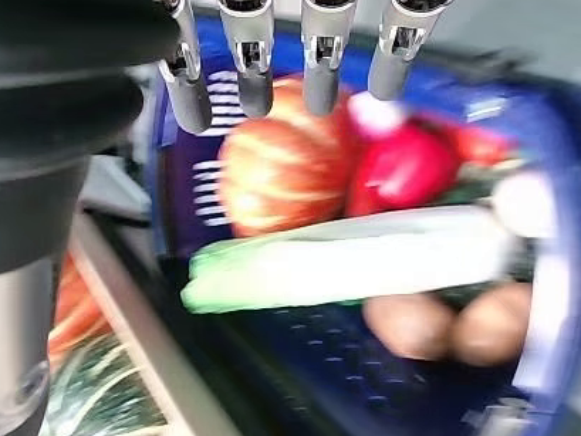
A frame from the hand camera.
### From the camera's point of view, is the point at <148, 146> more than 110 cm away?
no

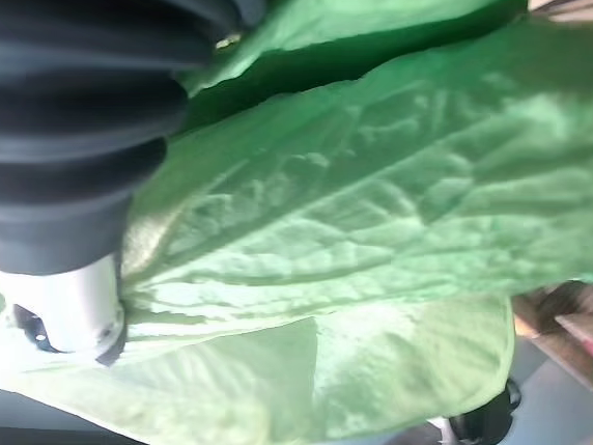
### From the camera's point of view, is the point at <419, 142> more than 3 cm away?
yes

